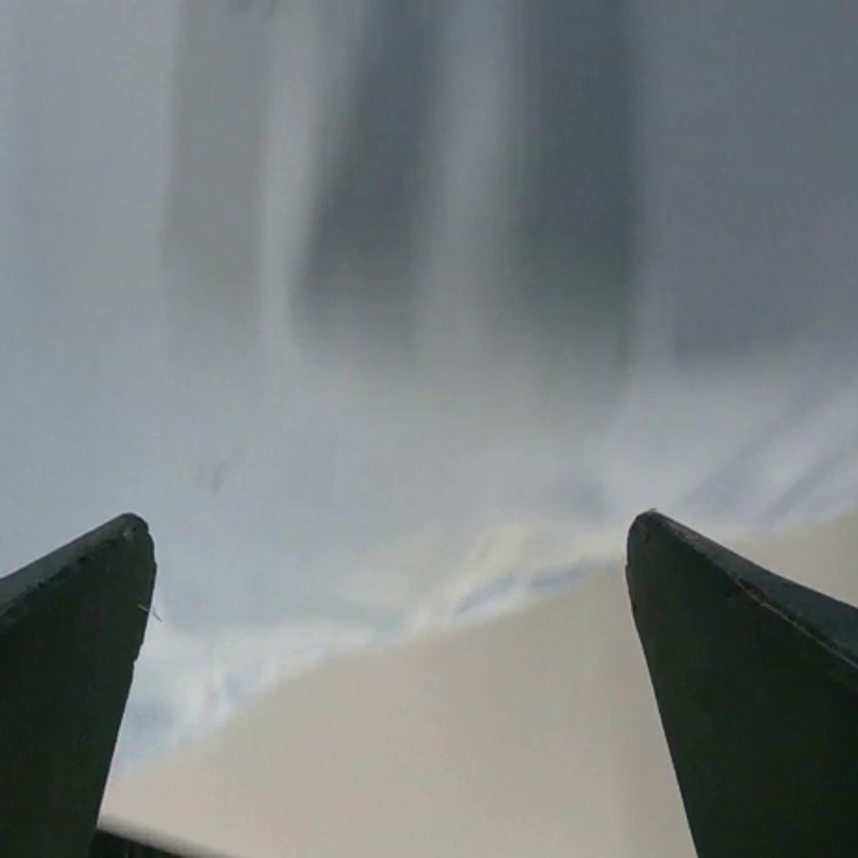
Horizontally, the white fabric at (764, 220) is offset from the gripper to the right.
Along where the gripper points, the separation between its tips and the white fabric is one hundred eighty millimetres.
